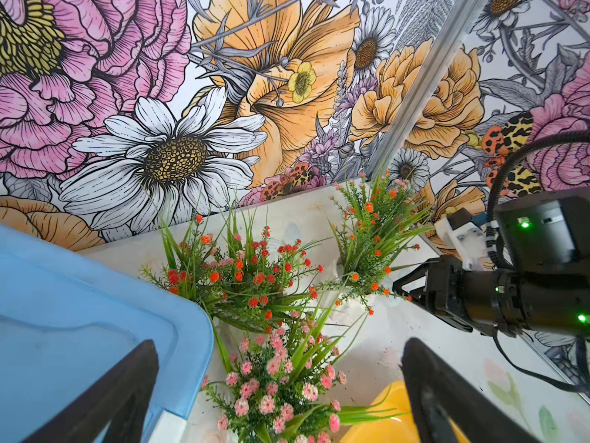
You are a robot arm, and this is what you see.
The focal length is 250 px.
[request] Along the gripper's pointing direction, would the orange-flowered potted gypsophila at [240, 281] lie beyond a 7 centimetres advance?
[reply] yep
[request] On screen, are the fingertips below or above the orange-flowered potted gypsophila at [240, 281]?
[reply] below
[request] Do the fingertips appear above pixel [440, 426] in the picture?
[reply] yep
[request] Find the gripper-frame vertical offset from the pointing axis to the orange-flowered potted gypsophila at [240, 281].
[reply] down: 9.9 centimetres
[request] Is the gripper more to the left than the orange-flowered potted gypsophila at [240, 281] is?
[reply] nope
